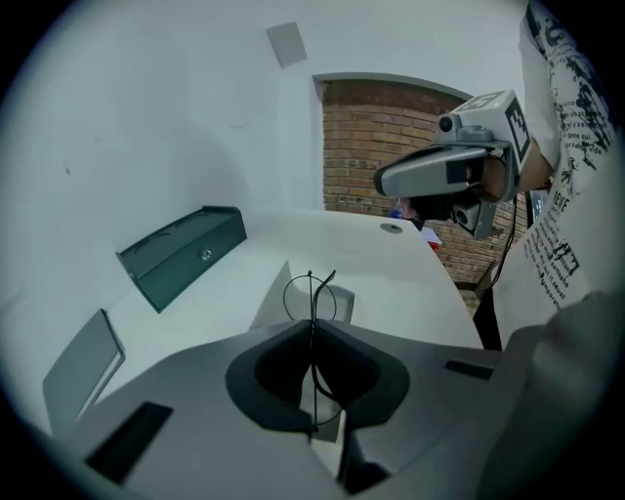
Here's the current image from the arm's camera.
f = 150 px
Question: The spot at pixel (340, 267) and the spot at pixel (351, 204): which of them is farther from the lens? Answer in a sentence.
Answer: The more distant is the spot at pixel (351, 204).

Question: The spot at pixel (298, 219) and the spot at pixel (427, 260): which of them is farther from the lens? Answer in a sentence.
Answer: The more distant is the spot at pixel (298, 219).

Question: The spot at pixel (250, 211) and the spot at pixel (413, 211): which of them is farther from the lens? Answer in a sentence.
Answer: The more distant is the spot at pixel (250, 211).

Question: Let me know the depth of the spot at pixel (379, 291). Roughly is fine. Answer in a sentence.
Answer: The depth is 0.21 m.

